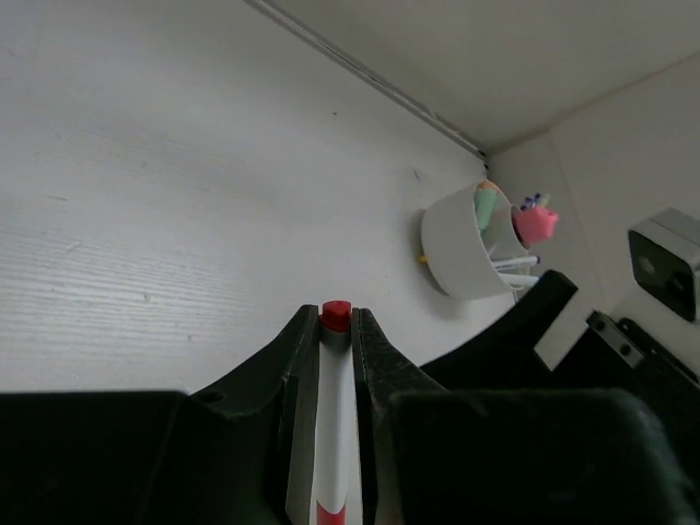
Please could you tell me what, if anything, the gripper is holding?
A white pen with a red tip
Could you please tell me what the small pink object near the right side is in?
A white cup-like holder
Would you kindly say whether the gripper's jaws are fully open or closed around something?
The gripper's jaws are closed around something.
Estimate how far the thin white red-tipped pen near (x=336, y=438) lies from the spot at (x=382, y=288) in the physical scene. Tell me briefly.
roughly 33.0 cm
Find the distance between the spot at (x=567, y=327) and the camera. Tell me briefly.
Maybe 76.9 cm.
Which sits in front relative to the camera, the spot at (x=382, y=288) or the thin white red-tipped pen near (x=336, y=438)? Answer in a sentence.
The thin white red-tipped pen near (x=336, y=438) is nearer the lens.
